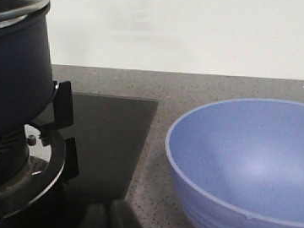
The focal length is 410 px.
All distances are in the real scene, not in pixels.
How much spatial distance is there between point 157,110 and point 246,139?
0.532 feet

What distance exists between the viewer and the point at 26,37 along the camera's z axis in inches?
11.59

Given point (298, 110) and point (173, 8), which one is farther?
point (173, 8)

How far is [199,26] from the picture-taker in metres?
0.570

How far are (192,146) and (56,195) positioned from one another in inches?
4.72

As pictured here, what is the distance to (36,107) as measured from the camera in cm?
32.9

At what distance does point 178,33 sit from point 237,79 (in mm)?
101

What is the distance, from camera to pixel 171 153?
10.95 inches

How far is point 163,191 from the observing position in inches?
14.09

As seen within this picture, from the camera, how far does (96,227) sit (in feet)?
0.314

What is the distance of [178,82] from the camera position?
22.04 inches

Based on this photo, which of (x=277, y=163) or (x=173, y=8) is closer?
(x=277, y=163)

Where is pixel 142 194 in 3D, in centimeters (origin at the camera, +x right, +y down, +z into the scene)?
(-0.8, 6.9, 35.4)

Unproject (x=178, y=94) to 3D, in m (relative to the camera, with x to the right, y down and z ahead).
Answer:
(0.033, -0.025, 0.527)

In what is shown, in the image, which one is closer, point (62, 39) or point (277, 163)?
point (277, 163)

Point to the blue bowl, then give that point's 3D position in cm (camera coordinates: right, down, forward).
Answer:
(274, 181), at (10.0, 5.6, 34.9)

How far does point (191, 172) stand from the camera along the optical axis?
1.037ft

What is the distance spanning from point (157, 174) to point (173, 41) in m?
0.257
